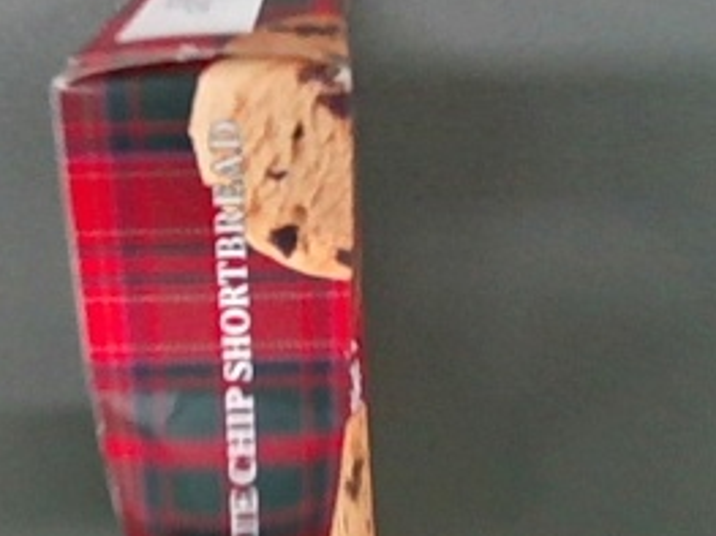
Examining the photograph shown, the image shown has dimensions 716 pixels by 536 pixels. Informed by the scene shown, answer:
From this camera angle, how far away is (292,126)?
0.135 m

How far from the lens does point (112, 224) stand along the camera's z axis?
0.135 m

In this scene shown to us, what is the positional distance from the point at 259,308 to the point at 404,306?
0.352ft

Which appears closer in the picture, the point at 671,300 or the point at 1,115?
the point at 1,115

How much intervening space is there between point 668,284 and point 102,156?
0.159m

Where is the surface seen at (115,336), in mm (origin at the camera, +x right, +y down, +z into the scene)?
(-33, 9, 142)

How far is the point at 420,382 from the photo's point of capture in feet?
0.839

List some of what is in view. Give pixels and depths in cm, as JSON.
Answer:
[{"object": "red cookie box", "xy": [238, 450], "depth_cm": 15.0}]

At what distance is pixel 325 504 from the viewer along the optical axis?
0.166 metres

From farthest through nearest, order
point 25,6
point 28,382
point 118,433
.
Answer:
point 28,382
point 25,6
point 118,433

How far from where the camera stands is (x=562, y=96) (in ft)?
0.762

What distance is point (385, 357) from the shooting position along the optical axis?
252 mm

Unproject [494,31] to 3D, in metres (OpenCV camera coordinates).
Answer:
(0.028, -0.050, 0.225)

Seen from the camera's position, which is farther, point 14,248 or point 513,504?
point 513,504

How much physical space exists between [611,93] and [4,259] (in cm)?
13.9

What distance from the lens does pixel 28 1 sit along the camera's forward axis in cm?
21.2

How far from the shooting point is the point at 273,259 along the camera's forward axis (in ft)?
0.462

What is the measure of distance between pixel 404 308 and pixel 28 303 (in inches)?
3.43
